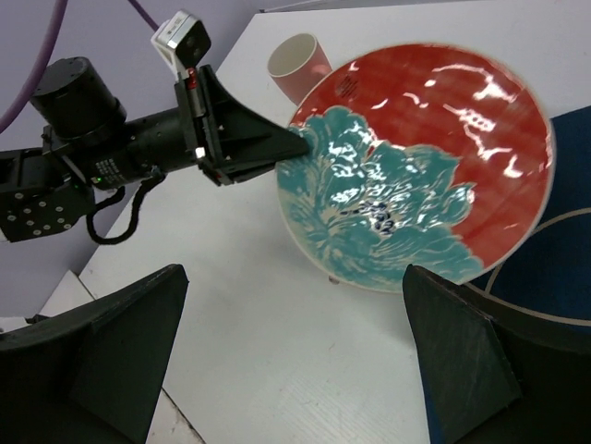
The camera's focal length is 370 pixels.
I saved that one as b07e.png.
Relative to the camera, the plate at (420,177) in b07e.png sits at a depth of 11.5 in.
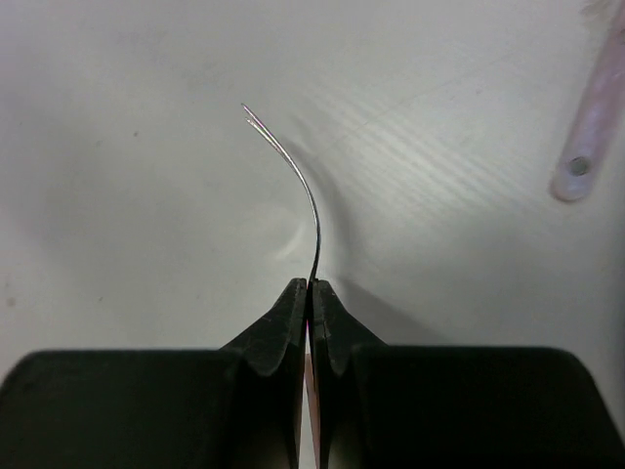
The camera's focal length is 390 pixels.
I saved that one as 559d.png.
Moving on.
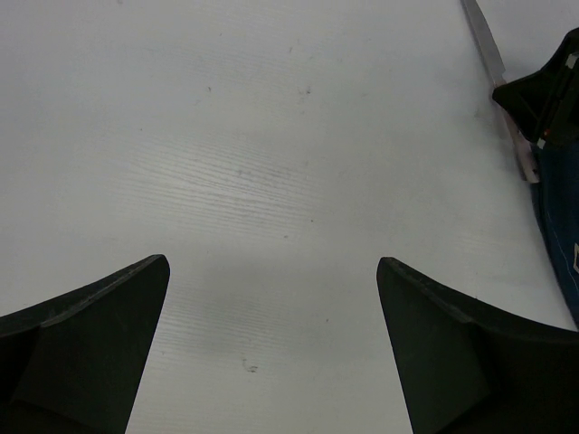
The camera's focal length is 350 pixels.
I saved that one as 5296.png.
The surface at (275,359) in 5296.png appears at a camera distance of 13.3 in.
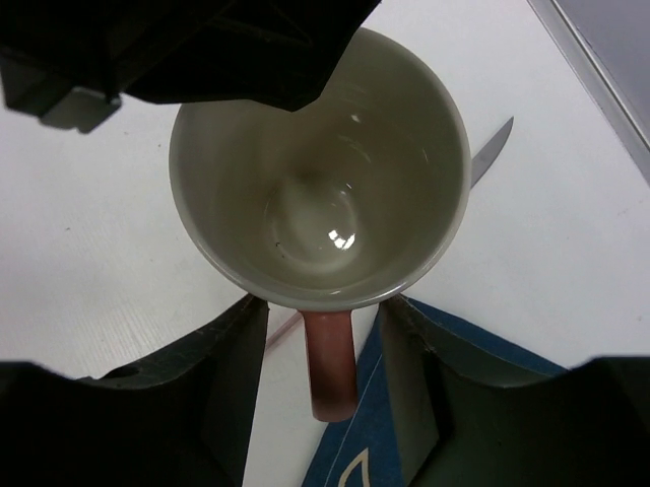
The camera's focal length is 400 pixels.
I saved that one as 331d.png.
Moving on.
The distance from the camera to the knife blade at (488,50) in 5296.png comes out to 15.0 in.
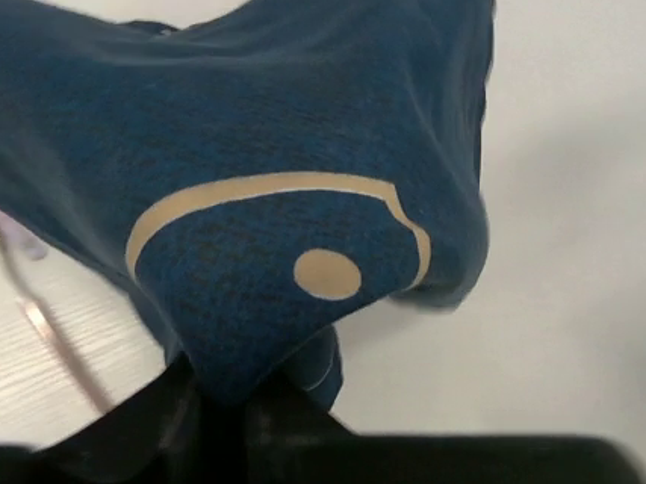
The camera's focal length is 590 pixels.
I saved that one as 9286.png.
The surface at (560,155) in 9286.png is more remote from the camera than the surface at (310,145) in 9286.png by 15.2 in.
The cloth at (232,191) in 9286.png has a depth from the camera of 4.9 in.
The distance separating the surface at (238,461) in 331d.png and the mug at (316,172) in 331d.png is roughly 4.0 in.
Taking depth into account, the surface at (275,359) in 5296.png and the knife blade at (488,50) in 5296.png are 15.6 in apart.
